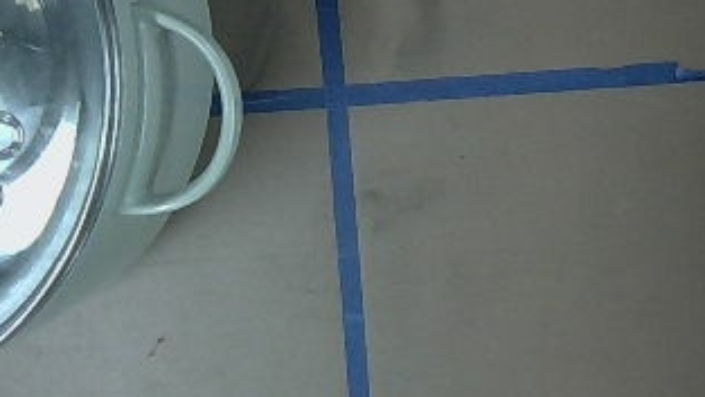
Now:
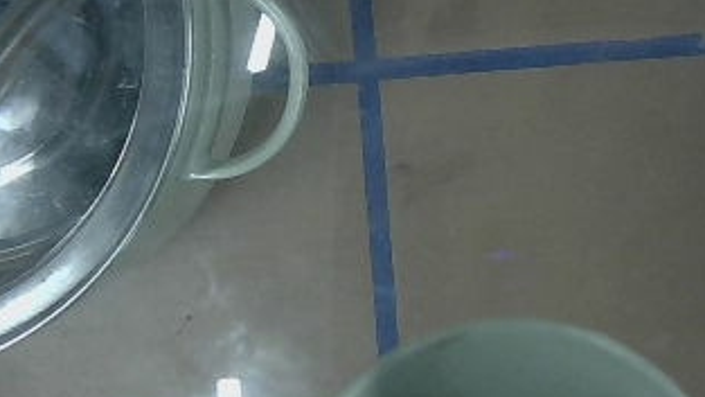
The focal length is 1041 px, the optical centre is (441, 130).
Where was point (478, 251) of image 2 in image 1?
[448, 280]
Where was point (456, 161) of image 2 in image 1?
[425, 189]
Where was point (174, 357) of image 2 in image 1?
[146, 379]
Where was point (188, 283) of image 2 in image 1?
[158, 306]
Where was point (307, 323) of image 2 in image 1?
[276, 349]
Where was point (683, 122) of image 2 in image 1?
[658, 153]
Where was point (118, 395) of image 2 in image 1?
out of view
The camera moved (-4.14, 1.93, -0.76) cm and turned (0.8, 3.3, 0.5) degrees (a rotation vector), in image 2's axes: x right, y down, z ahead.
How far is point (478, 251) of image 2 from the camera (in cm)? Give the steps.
Match in image 1: (448, 280)
Lens distortion: small
Corrected for the turn = (448, 280) rotated by (-0.8, -3.3, -0.5) degrees = (389, 295)
Parallax in x = 389 - 478 = -89 px
Pixels from centre = 389 - 441 = -52 px
Depth = (focal length · move right - pixels from centre · move ahead) / parallax = (1041 · (-4.14) - (-52) · (-0.76)) / (-89) = (-4309.74 - 39.52) / (-89) = -4349.26 / (-89) = 48.9 cm
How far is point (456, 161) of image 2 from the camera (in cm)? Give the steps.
Match in image 1: (425, 189)
Lens distortion: small
Corrected for the turn = (425, 189) rotated by (-0.8, -3.3, -0.5) degrees = (365, 204)
Parallax in x = 365 - 456 = -91 px
Pixels from centre = 365 - 441 = -76 px
Depth = (focal length · move right - pixels from centre · move ahead) / parallax = (1041 · (-4.14) - (-76) · (-0.76)) / (-91) = (-4309.74 - 57.76) / (-91) = -4367.5 / (-91) = 48.0 cm
